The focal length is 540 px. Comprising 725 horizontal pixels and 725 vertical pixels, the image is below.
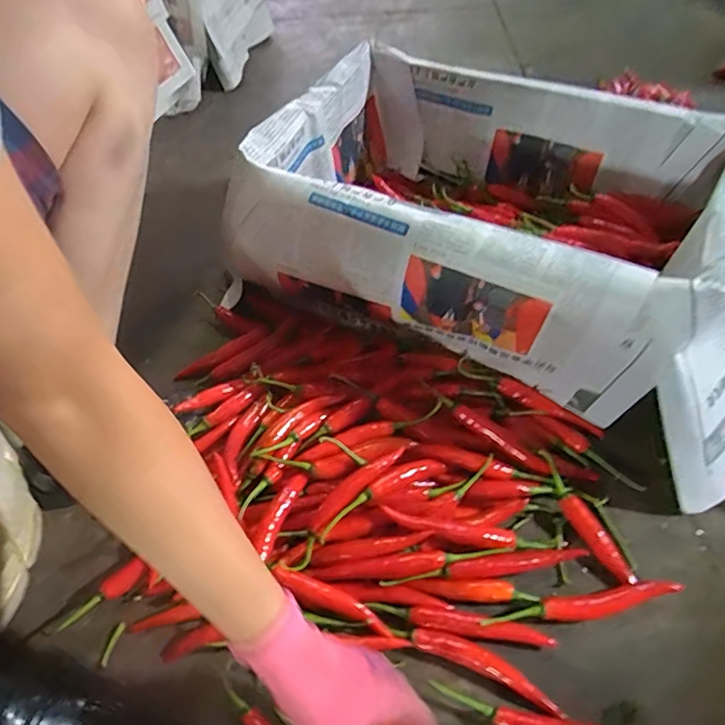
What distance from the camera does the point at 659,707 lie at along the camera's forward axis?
1.459 feet

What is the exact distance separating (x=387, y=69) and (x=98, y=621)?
748 mm

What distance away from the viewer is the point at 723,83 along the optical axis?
127.3 cm

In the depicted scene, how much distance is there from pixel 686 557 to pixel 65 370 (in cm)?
56.0

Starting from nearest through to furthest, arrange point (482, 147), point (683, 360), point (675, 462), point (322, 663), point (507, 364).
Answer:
point (322, 663) < point (683, 360) < point (675, 462) < point (507, 364) < point (482, 147)

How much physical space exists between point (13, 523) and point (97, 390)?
26.1 cm

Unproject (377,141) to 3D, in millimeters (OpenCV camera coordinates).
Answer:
(19, -311, 806)

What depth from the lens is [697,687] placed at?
17.93 inches

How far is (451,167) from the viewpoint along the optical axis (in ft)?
2.513

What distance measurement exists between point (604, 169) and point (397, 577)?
522 millimetres

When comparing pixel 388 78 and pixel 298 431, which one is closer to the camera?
pixel 298 431

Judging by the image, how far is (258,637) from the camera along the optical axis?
316mm

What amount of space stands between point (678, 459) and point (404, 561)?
27.6 centimetres

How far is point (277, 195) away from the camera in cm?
56.2

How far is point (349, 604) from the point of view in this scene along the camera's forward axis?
0.466 metres

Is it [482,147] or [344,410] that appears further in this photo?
[482,147]

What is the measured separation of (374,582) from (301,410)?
18.8 cm

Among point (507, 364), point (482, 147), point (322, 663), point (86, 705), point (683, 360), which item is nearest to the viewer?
point (322, 663)

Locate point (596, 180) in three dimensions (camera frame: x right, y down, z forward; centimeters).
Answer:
(27.4, -21.2, 68.9)

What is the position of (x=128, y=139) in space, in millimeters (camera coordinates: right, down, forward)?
(-165, -155, 383)

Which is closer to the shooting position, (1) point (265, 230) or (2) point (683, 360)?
(2) point (683, 360)

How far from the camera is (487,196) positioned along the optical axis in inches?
28.79

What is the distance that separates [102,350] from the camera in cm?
30.8
